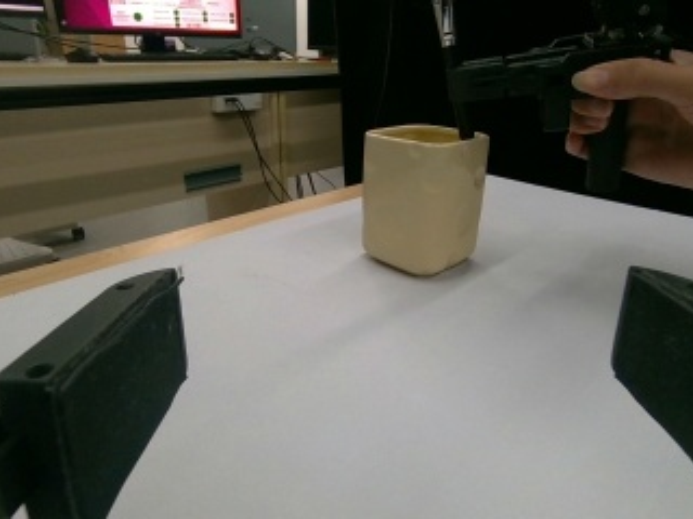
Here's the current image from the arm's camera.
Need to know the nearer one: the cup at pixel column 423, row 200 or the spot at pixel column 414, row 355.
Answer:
The spot at pixel column 414, row 355
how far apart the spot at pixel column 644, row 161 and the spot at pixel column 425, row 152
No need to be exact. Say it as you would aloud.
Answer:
Sixteen centimetres
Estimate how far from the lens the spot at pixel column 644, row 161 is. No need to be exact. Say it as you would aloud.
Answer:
Thirty-four centimetres
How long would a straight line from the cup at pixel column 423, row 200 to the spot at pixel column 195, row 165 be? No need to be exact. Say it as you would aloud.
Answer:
One hundred thirty-three centimetres
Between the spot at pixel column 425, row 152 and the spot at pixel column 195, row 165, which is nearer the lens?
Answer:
The spot at pixel column 425, row 152
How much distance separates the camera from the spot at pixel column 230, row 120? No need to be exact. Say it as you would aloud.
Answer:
One hundred fifty-five centimetres
